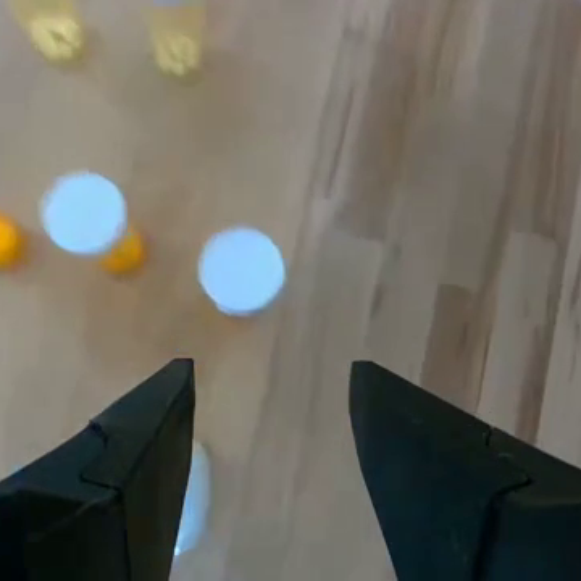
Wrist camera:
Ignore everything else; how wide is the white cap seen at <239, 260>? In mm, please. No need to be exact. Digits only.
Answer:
28
